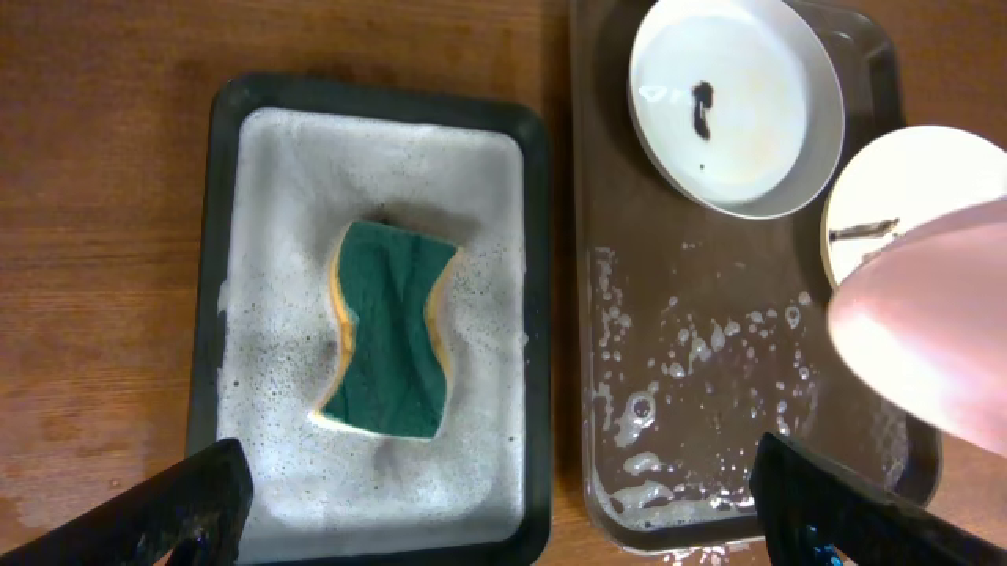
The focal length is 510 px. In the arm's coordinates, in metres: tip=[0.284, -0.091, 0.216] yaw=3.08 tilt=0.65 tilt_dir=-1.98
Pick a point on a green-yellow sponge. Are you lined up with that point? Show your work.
Green-yellow sponge: at (389, 269)
Where the gripper would land if lowered vertically: (414, 395)
Error right in the image: about -0.016 m
Error up in the image: about 0.068 m
Image right, in the arm's axes = (cos(yaw), sin(yaw)) = (cos(3.08), sin(3.08)) = (-0.998, 0.062)
Image up, in the arm's axes = (-sin(yaw), cos(yaw)) = (-0.062, -0.998)
Move = error right * image right + error up * image up = -0.016 * (-0.998, 0.062) + 0.068 * (-0.062, -0.998) = (0.012, -0.069) m
New position = tip + move = (0.284, -0.091) + (0.012, -0.069) = (0.296, -0.160) m
Distance to move = sqrt(0.012^2 + (-0.069)^2) = 0.070 m
Lined up (within 0.02 m)? 0.070 >= 0.02, so no
